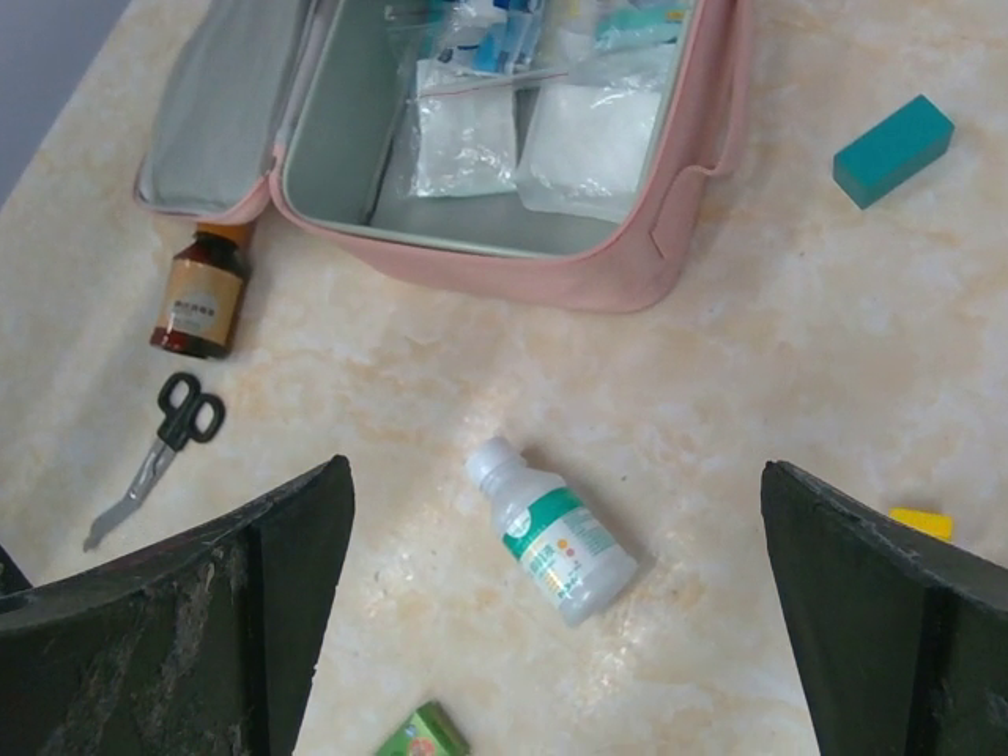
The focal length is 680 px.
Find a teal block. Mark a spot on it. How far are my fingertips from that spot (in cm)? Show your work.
Where the fingertips would meet: at (555, 476), depth ≈ 14.9 cm
Teal block: at (904, 142), depth ≈ 33.0 cm
Forward = object depth − fingertip depth = 33.0 − 14.9 = 18.1 cm
Right of the fingertips ≈ 16.5 cm
Down from the fingertips ≈ -13.8 cm
Distance = √(forward² + right² + down²) = √(18.1² + 16.5² + (-13.8)²) = 28.1 cm
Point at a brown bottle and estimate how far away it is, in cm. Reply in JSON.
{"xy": [208, 268], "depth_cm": 45.1}
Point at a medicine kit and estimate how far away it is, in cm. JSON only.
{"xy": [296, 129], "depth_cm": 38.9}
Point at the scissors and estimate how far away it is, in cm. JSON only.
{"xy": [181, 429], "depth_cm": 47.3}
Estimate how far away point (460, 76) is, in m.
0.41
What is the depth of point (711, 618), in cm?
33.7
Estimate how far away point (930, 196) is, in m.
0.34
